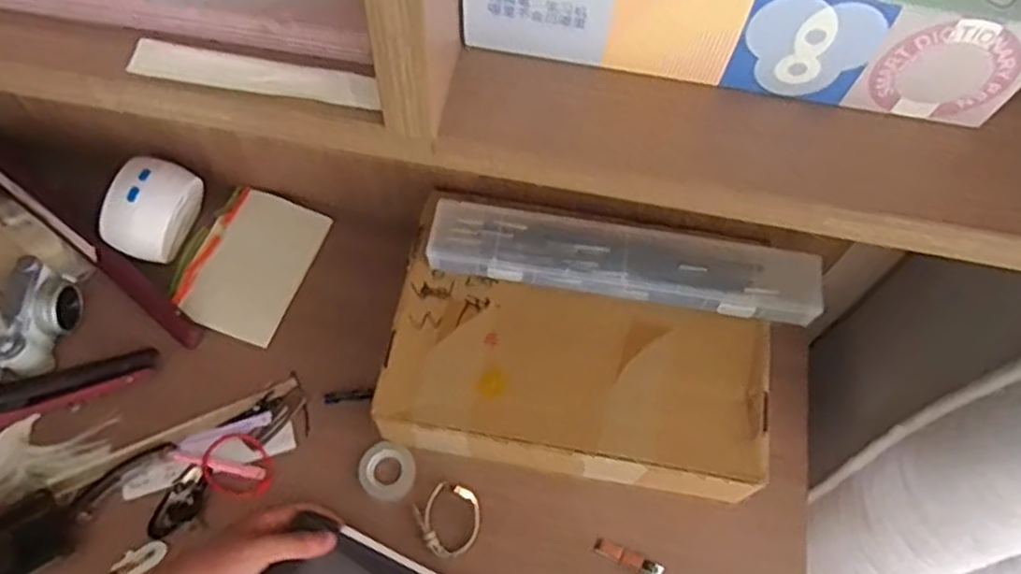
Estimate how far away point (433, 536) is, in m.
0.63
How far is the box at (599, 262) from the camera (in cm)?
64.8
